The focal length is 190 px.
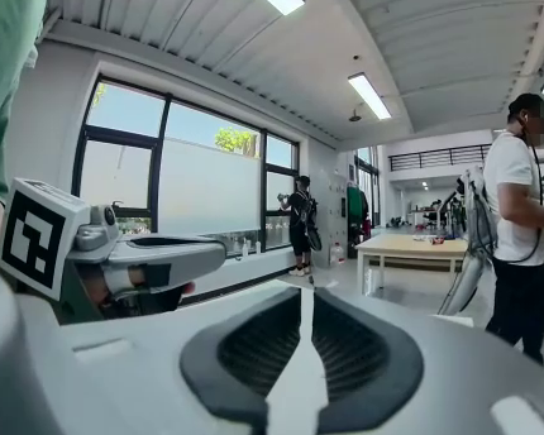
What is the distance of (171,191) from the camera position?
7.690ft

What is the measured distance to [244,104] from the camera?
2.560m

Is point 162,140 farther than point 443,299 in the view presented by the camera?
Yes

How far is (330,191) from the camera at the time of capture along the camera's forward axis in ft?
10.332

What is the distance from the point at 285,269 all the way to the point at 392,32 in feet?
11.626

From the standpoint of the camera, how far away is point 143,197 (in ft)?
6.973

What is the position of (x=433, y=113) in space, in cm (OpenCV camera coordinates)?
(260.9, -168.4, 212.4)

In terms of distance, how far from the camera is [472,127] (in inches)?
71.38

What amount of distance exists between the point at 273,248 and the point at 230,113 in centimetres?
231.0

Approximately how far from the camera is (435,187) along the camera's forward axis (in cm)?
342.1

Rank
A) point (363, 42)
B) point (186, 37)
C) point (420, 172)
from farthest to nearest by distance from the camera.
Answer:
1. point (420, 172)
2. point (186, 37)
3. point (363, 42)

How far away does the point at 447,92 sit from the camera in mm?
1615

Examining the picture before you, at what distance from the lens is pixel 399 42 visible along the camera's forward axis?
1.192m

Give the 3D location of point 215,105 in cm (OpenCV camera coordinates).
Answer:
(-85.5, -154.9, 243.5)

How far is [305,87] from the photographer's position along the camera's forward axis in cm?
235.9

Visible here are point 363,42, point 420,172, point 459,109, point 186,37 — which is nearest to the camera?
point 363,42

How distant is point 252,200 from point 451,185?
440.6 cm

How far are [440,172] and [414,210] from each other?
1.135 meters

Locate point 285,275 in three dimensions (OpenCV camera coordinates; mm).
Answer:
(198, 935, 3074)

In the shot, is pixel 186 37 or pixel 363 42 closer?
pixel 363 42

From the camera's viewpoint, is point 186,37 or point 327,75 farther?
point 327,75

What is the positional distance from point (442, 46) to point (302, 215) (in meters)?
2.911

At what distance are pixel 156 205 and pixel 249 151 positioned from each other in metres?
1.639
